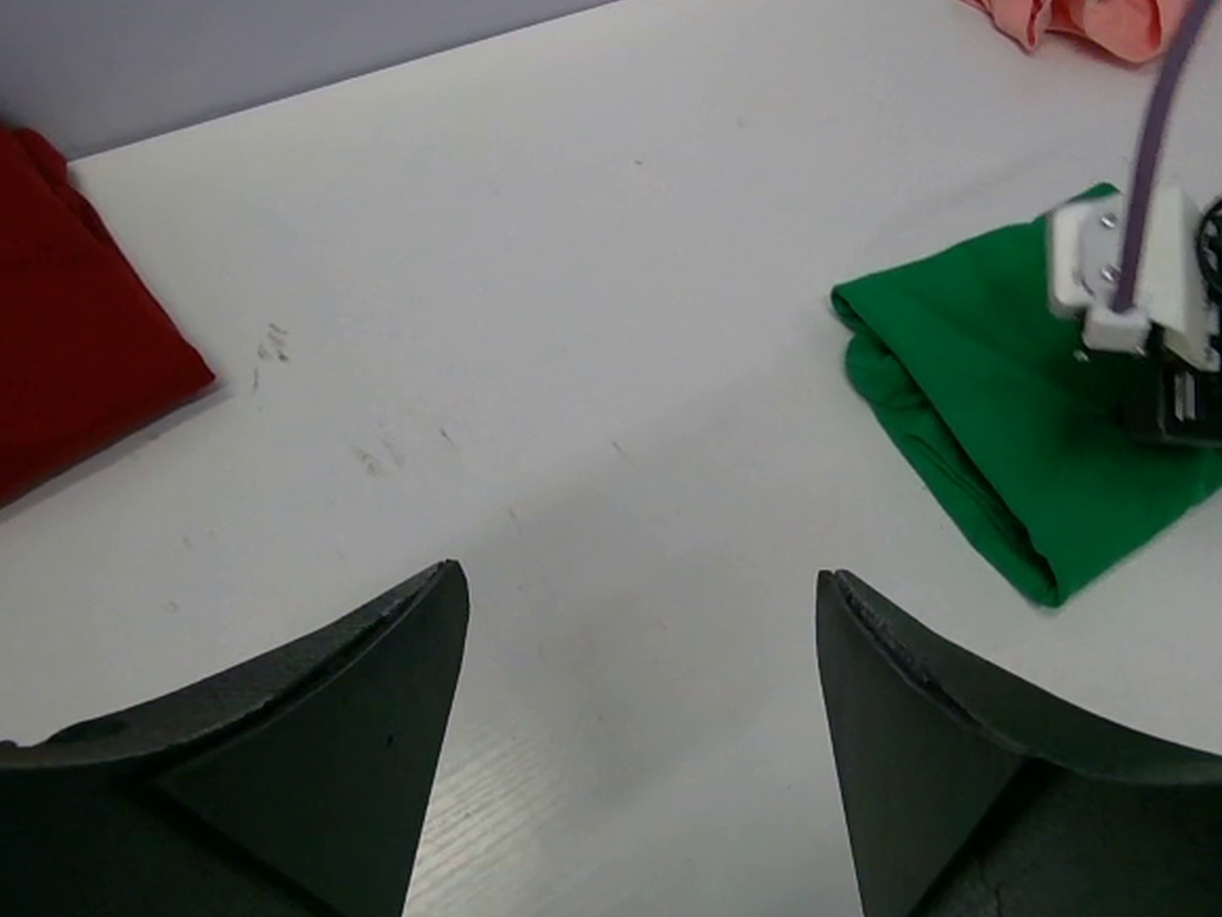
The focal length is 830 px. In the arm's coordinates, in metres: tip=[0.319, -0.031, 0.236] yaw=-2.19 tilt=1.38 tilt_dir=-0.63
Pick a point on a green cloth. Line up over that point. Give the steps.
Green cloth: pixel (960, 356)
Spot straight below the gripper: (602, 784)
Error right in the picture ≈ 0.181 m
Error up in the picture ≈ 0.223 m
Picture right, in the arm's axes = (cos(yaw), sin(yaw)) = (cos(-2.19), sin(-2.19)) = (-0.580, -0.814)
Picture up, in the arm's axes = (-sin(yaw), cos(yaw)) = (0.814, -0.580)
Move = error right × picture right + error up × picture up = 0.181 × (-0.580, -0.814) + 0.223 × (0.814, -0.580) = (0.077, -0.277) m
Target = tip + move = (0.319, -0.031) + (0.077, -0.277) = (0.396, -0.308) m
Length of the move = √(0.077² + (-0.277)²) = 0.288 m
Lined up to begin with (within 0.02 m)? 0.288 ≥ 0.02, so no
